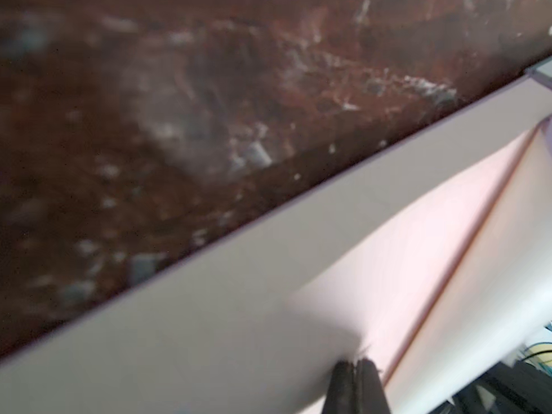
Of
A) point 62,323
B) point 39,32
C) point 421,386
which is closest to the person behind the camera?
point 39,32

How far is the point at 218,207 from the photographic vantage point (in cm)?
6.4

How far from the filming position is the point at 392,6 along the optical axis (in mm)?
58

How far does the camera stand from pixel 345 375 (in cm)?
8.9

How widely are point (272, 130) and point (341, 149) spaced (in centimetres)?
1.8

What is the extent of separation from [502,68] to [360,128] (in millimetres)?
52

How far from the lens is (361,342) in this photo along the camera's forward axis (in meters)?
0.102

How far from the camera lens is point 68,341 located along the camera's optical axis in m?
0.060

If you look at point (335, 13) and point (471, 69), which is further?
point (471, 69)

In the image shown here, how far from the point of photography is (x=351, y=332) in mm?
92

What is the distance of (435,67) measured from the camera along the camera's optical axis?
7.3 centimetres

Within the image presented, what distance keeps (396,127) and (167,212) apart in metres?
0.048

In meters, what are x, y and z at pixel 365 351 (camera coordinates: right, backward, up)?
(0.026, -0.109, -0.038)

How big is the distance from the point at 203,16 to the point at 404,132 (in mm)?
52

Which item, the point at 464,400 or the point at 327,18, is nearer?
the point at 327,18

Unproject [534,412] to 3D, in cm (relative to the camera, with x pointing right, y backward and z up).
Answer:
(9.2, -12.7, -6.9)

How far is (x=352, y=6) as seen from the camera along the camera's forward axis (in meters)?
0.054

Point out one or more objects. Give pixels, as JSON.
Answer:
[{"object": "lifted page", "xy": [485, 234]}]
